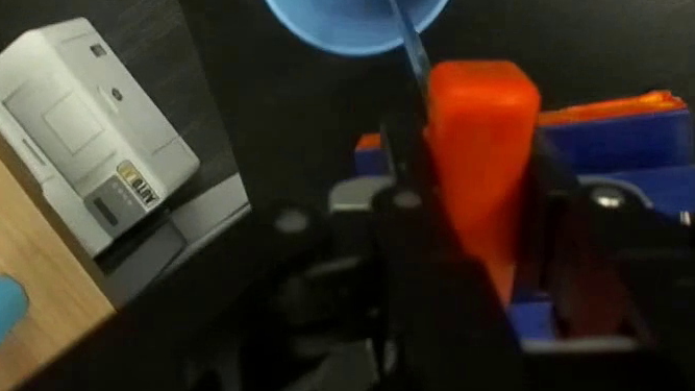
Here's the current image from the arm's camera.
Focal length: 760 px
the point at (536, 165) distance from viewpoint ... 6 inches.
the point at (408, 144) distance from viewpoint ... 6 inches.
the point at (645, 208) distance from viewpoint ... 5 inches.
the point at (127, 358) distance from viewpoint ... 4 inches.
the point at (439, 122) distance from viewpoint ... 6 inches.
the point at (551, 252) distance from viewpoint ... 6 inches.
